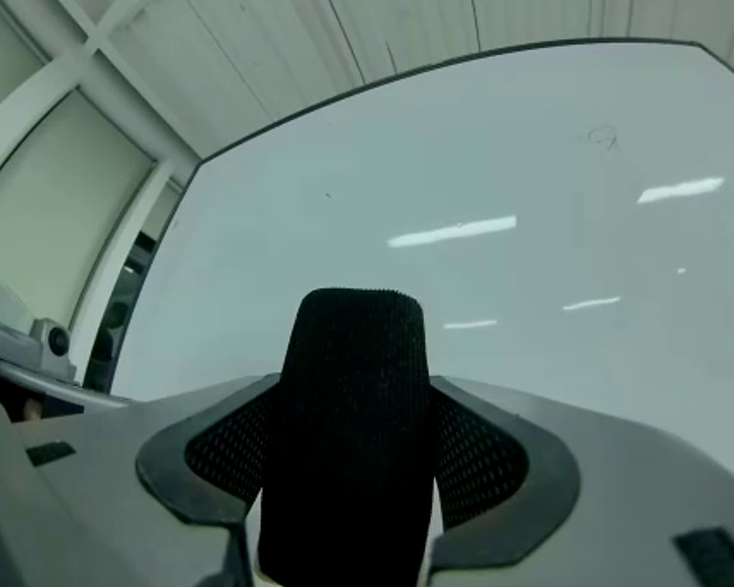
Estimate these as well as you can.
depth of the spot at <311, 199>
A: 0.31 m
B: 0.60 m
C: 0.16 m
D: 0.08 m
A
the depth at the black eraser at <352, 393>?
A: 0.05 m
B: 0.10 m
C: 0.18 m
B
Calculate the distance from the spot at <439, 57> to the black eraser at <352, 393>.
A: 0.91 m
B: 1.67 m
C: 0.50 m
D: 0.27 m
B
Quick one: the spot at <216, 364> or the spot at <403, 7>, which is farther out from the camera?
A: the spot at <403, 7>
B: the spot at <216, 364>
A
